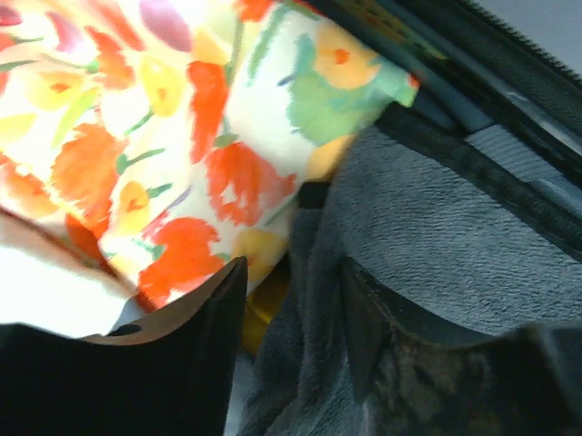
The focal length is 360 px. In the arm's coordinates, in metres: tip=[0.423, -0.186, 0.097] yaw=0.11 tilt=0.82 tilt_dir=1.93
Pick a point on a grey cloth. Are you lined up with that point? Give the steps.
Grey cloth: pixel (429, 235)
Going straight down, the gripper lands at: (292, 266)
Gap right in the picture ≈ 0.053 m
Gap up in the picture ≈ 0.015 m
Picture right, in the arm's axes = (cos(yaw), sin(yaw)) = (cos(0.11), sin(0.11)) = (0.994, 0.110)
Picture up, in the arm's axes = (-sin(yaw), cos(yaw)) = (-0.110, 0.994)
Move = gap right · picture right + gap up · picture up = 0.053 · (0.994, 0.110) + 0.015 · (-0.110, 0.994) = (0.051, 0.021) m
Goal = tip + move = (0.423, -0.186) + (0.051, 0.021) = (0.474, -0.165) m
Distance to move = √(0.051² + 0.021²) = 0.055 m
Lined up (within 0.02 m)? 0.055 ≥ 0.02, so no
